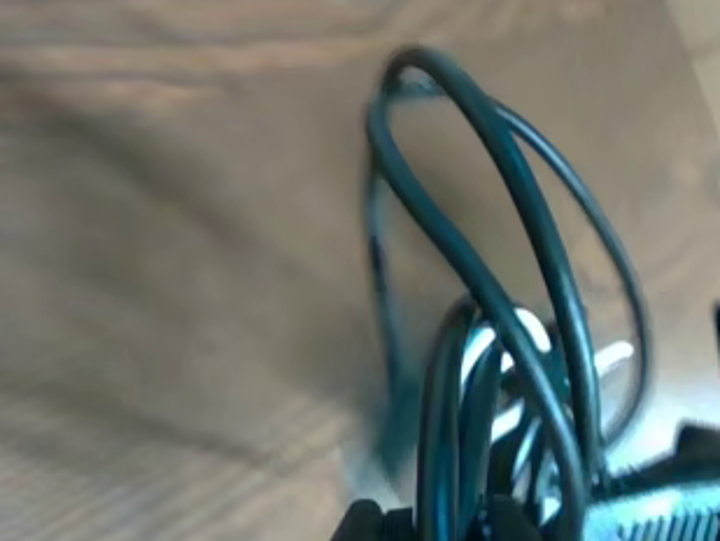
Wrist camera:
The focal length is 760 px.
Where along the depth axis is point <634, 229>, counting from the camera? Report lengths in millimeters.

About 622 mm.

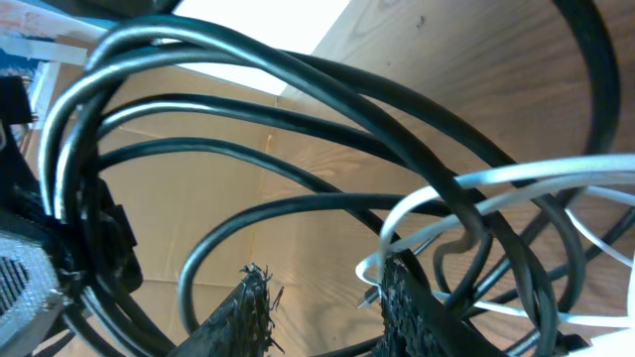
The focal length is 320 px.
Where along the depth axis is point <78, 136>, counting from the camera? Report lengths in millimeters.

About 83 mm.

